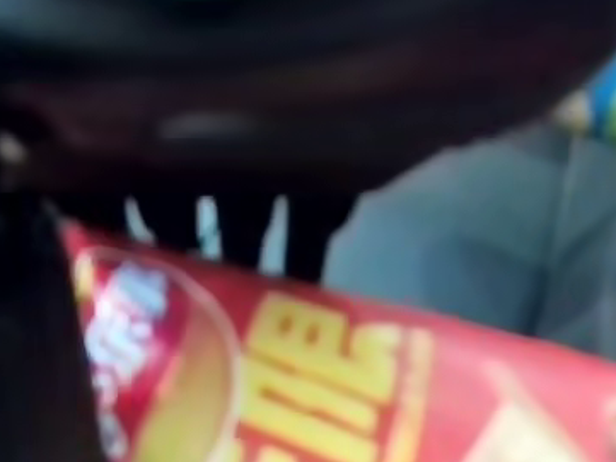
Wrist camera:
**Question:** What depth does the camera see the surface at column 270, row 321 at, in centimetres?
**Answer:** 8.7 cm

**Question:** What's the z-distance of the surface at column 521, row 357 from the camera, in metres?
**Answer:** 0.087 m

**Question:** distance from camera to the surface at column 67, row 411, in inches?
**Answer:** 2.6 in

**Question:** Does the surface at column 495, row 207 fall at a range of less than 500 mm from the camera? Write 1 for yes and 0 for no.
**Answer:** 1

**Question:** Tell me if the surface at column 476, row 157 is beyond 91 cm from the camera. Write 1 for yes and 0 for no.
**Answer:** 0

